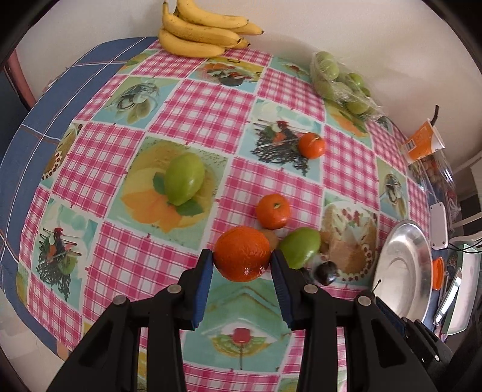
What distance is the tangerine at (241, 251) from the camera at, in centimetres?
11.0 centimetres
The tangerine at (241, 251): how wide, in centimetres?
3.6 centimetres
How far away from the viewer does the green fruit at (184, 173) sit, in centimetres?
16.8 centimetres
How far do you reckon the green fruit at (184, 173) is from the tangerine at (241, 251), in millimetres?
98 millimetres
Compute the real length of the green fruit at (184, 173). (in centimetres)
5.3 centimetres
